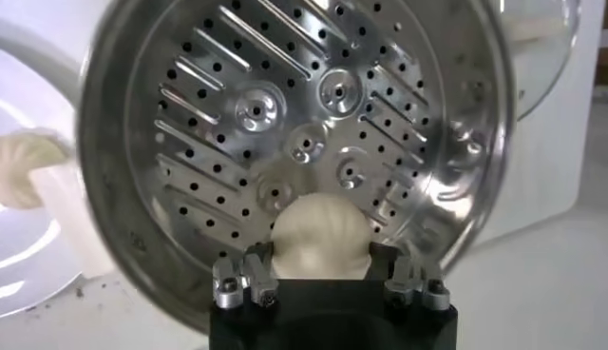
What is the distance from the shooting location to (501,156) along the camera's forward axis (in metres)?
0.25

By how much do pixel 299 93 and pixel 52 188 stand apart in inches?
6.99

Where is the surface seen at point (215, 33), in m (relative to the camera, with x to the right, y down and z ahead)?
(-0.067, -0.103, 0.224)

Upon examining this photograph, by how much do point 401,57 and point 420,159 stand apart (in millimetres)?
96

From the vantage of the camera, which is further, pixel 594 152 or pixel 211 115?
pixel 594 152

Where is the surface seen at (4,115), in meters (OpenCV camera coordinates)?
(-0.308, -0.062, 0.314)

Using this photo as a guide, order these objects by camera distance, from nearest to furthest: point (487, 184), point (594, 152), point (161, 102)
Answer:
point (161, 102)
point (487, 184)
point (594, 152)

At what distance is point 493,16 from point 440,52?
5.6 cm

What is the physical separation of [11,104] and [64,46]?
0.253 ft

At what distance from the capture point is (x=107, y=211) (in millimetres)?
186

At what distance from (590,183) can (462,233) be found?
2.181ft

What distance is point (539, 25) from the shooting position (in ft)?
1.26

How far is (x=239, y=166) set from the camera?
10.30 inches

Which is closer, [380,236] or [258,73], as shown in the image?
[258,73]

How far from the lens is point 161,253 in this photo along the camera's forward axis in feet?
0.75

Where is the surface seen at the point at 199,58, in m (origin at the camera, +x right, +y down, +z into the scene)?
(-0.080, -0.086, 0.227)

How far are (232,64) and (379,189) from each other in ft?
0.56

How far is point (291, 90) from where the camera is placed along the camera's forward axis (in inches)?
9.95

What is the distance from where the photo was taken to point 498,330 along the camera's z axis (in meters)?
0.41

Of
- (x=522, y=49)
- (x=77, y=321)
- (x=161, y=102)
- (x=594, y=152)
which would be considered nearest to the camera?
(x=161, y=102)

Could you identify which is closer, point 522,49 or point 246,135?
point 246,135

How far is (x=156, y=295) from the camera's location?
20.2cm

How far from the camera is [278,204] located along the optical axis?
279mm
